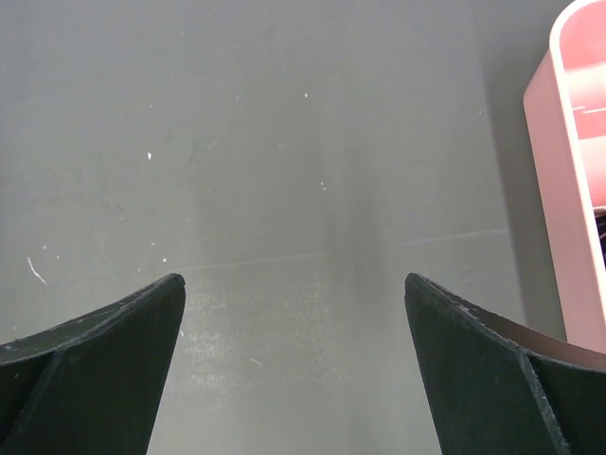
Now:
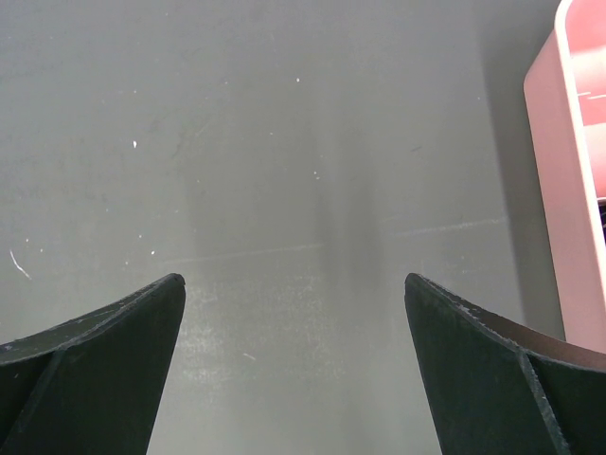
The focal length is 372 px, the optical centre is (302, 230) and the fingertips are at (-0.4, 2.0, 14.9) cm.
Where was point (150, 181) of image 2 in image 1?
[163, 191]
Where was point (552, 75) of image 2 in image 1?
[548, 91]
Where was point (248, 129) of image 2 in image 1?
[258, 142]
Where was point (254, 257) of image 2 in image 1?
[262, 265]
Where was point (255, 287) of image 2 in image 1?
[263, 294]
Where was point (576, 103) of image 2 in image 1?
[571, 118]
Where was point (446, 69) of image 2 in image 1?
[449, 85]
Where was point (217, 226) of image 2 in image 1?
[227, 234]
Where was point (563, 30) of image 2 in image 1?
[558, 49]
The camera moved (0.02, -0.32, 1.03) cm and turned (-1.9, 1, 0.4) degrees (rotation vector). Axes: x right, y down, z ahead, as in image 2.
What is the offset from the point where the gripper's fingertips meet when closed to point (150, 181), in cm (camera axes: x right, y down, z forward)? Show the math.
Match in image 1: (163, 191)
Lens distortion: small
With the camera's turn undone = (163, 191) rotated by (1.9, -1, -0.4) degrees = (155, 179)
Parallax in x = 155 - 150 = 5 px, too small to triangulate
Depth by eye ≈ 35.2 cm
Right of the camera ≈ -14.6 cm
Down from the camera ≈ -4.7 cm
Offset = (right, down, depth) - fingertips = (-14.6, -4.7, 35.2) - (-0.4, 2.0, 14.9) = (-14.2, -6.7, 20.3) cm
Between the fingers? no
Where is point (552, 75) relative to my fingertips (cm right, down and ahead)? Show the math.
Match in image 1: (548, 91)
Lens distortion: small
With the camera's turn undone = (548, 91) rotated by (1.9, -1, -0.4) degrees = (541, 77)
Parallax in x = 541 - 552 = -11 px
Pixels from centre = 541 - 302 = 239 px
Depth = (focal length × move right - pixels from centre × move ahead) / parallax = (372 × 0.02 - 239 × 1.03) / (-11) = (7.44 - 246.17) / (-11) = -238.73 / (-11) = 21.7 cm
Right of the camera ≈ 14.8 cm
Down from the camera ≈ -9.2 cm
Offset = (right, down, depth) - fingertips = (14.8, -9.2, 21.7) - (-0.4, 2.0, 14.9) = (15.2, -11.2, 6.8) cm
Between the fingers? no
